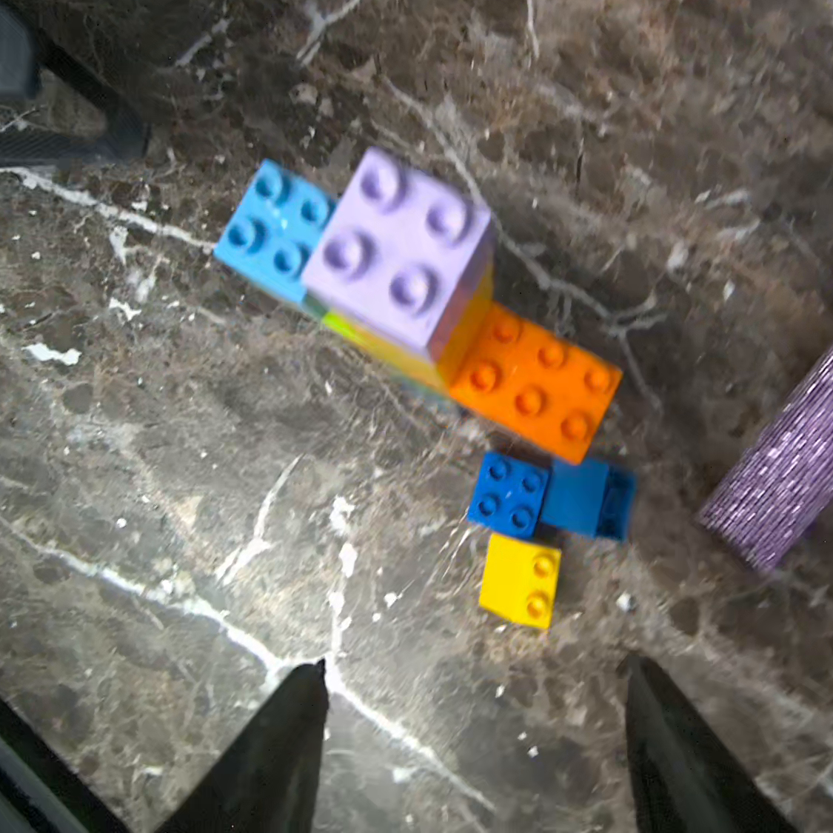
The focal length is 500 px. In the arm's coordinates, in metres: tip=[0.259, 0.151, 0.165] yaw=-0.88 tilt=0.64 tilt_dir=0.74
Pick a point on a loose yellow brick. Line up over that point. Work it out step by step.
Loose yellow brick: pixel (520, 582)
Going straight down, the gripper lands at: (479, 573)
Error right in the picture ≈ 0.018 m
Error up in the picture ≈ -0.002 m
Picture right, in the arm's axes = (cos(yaw), sin(yaw)) = (cos(-0.88), sin(-0.88)) = (0.637, -0.771)
Picture up, in the arm's axes = (-sin(yaw), cos(yaw)) = (0.771, 0.637)
Move = error right × picture right + error up × picture up = 0.018 × (0.637, -0.771) + (-0.002) × (0.771, 0.637) = (0.010, -0.015) m
Target = tip + move = (0.259, 0.151) + (0.010, -0.015) = (0.269, 0.136) m
Length of the move = √(0.010² + (-0.015)²) = 0.018 m
Already lined up (within 0.02 m)? 0.018 < 0.02, so yes
